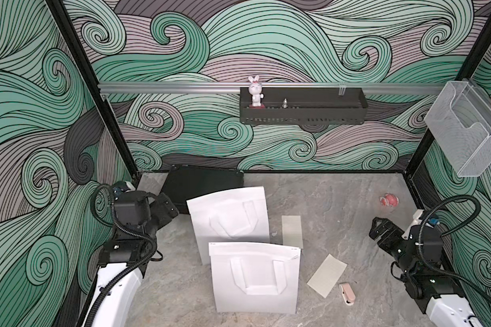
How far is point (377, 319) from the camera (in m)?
0.853
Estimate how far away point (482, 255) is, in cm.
88.6
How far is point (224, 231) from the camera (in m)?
0.865
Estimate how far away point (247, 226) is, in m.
0.891
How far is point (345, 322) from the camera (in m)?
0.845
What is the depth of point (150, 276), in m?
0.935
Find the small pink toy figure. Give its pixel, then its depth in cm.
(388, 199), 110.7 cm
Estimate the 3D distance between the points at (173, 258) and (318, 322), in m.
0.508
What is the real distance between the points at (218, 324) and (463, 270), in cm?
81.4
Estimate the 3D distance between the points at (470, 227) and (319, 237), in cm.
47.9
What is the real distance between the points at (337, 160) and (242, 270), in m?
0.702
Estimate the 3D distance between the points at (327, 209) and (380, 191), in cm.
24.3
